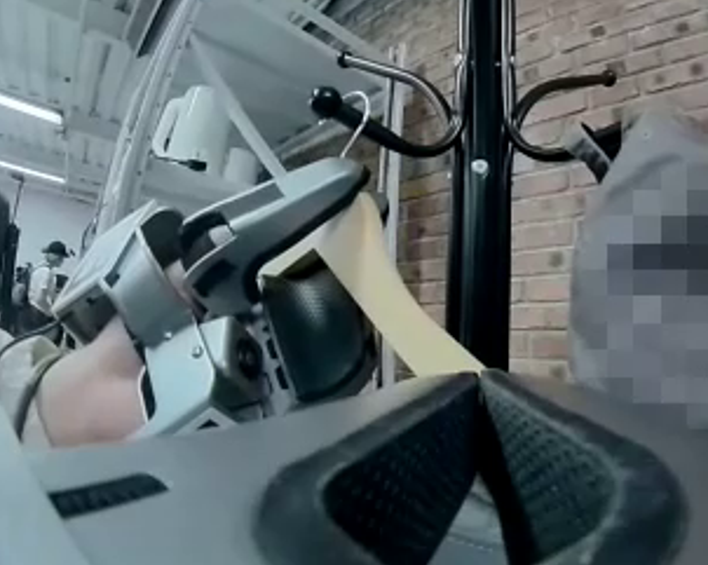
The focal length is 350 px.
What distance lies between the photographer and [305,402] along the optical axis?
0.617 feet

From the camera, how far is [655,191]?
0.385 feet

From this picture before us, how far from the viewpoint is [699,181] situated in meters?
0.100

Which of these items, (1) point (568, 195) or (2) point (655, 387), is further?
(1) point (568, 195)

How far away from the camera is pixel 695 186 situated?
10.2 cm

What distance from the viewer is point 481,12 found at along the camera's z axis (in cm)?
23.9

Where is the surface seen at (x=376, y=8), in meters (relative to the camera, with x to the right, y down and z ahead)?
(0.021, -1.147, 1.248)

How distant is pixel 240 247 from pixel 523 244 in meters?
0.693

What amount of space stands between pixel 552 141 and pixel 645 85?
0.813 feet

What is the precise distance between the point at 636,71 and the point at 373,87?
75.6 cm

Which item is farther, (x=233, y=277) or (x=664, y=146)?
(x=233, y=277)

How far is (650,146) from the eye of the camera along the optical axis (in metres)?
0.121

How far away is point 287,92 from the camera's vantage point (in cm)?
109.1

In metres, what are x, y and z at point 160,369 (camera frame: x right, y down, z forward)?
(-0.081, 0.037, 0.152)

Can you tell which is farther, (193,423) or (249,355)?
(249,355)

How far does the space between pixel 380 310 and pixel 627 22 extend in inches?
34.77

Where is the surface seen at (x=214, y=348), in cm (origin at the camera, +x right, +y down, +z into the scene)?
(-5.7, 2.7, 15.2)

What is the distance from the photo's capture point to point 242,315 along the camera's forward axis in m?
0.209

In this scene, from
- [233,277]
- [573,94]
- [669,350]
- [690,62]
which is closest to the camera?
[669,350]

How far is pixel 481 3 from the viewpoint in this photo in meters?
0.239

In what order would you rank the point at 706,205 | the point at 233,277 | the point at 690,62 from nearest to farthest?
the point at 706,205 < the point at 233,277 < the point at 690,62

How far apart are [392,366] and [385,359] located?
2.5 cm

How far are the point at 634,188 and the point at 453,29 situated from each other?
3.585 ft
